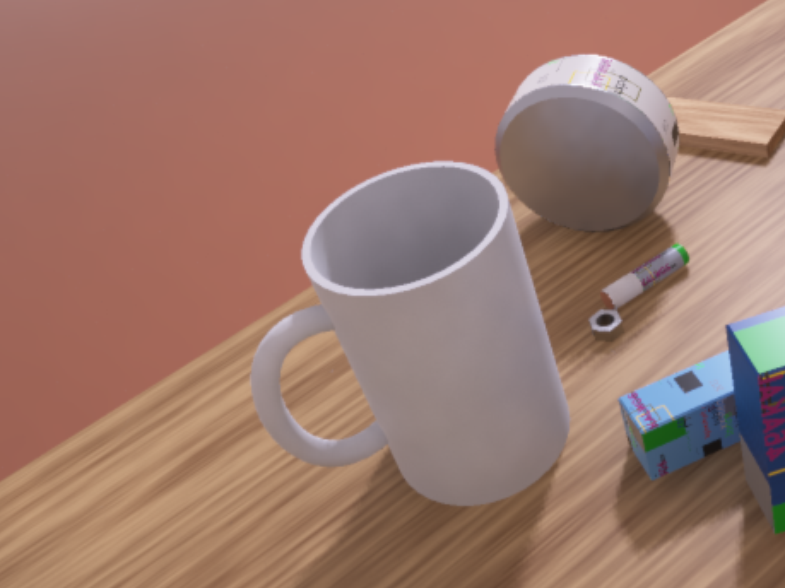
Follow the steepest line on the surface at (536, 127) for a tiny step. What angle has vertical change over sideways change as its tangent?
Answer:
About 90°.
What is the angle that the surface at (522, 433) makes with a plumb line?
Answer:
About 0°.
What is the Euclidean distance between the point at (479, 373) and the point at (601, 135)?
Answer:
About 15.2 centimeters.
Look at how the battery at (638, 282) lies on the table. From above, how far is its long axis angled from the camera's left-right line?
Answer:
About 27°.
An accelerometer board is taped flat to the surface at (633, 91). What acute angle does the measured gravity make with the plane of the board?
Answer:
About 47°.
